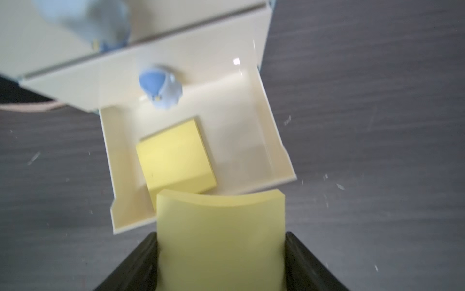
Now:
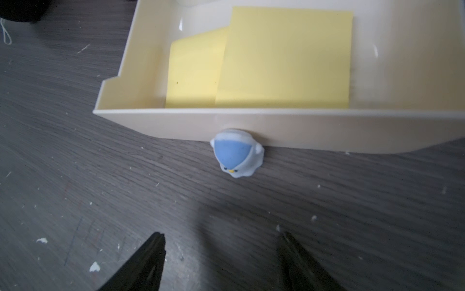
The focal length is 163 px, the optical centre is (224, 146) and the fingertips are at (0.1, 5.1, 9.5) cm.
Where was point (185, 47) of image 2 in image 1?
[148, 147]
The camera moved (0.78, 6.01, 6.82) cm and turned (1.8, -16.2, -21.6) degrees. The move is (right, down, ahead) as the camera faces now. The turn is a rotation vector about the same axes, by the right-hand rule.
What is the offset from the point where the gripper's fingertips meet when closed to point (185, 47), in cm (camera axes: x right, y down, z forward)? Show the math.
Same point in image 1: (148, 147)
Lens distortion: small, but non-square pixels can throw off triangulation
Depth ≈ 12.7 cm
Right of the camera ≈ -3.0 cm
Down from the camera ≈ -7.2 cm
From the fingertips = (right, down, depth) − fingertips = (-3.0, -7.2, 12.7) − (0.1, 5.1, 9.5) = (-3.1, -12.3, 3.2) cm
Between the fingers? no
